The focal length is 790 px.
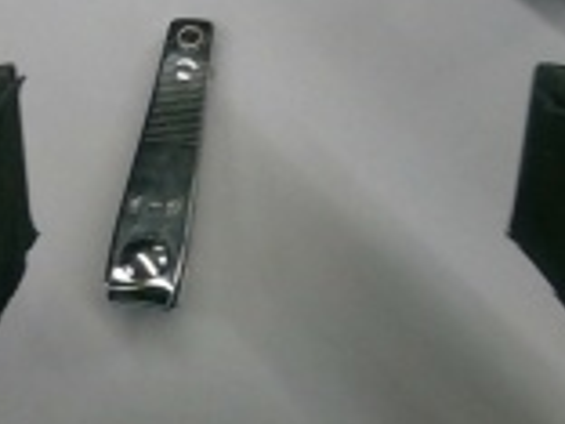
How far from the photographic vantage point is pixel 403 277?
0.136 meters

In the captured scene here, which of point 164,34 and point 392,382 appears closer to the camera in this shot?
point 392,382

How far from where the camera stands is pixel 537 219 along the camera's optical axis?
0.327 feet

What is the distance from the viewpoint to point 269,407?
130mm

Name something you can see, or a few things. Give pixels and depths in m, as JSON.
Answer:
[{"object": "metal nail clipper", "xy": [164, 164], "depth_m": 0.139}]

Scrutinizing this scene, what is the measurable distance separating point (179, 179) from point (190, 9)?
3.9 cm

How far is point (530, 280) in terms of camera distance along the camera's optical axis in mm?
135

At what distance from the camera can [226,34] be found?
0.152 meters

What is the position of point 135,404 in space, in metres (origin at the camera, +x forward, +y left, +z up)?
(0.131, 0.024, -0.031)

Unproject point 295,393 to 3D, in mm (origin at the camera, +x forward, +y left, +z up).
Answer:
(131, -2, -29)

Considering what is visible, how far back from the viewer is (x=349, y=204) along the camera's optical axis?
14.1cm

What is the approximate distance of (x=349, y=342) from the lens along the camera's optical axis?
13.3cm

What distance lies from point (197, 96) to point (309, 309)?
4.4cm

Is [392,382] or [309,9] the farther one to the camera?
[309,9]

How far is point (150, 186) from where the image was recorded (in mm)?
137

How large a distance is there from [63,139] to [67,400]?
0.156 feet

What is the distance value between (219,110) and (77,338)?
0.159ft
